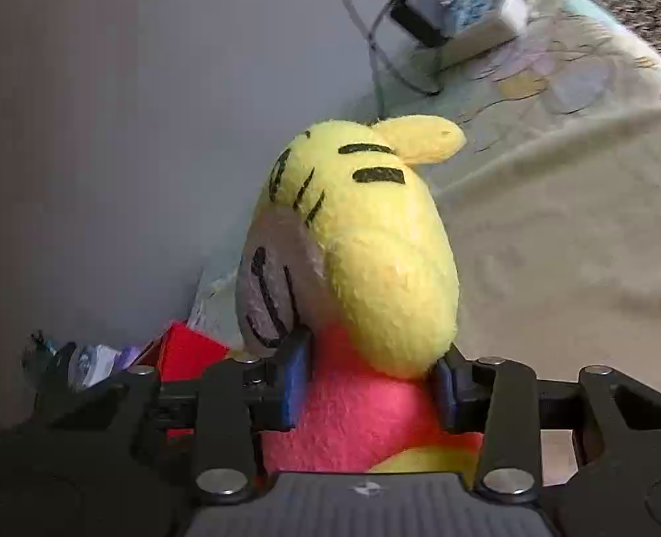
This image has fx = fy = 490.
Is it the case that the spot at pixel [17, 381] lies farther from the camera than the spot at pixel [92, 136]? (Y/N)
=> Y
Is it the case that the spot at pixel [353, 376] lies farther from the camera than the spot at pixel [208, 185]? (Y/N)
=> N
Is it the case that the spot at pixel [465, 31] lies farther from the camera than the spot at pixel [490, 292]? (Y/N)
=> Y
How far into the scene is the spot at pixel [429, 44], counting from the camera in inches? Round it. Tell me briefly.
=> Roughly 19 in from the viewpoint.
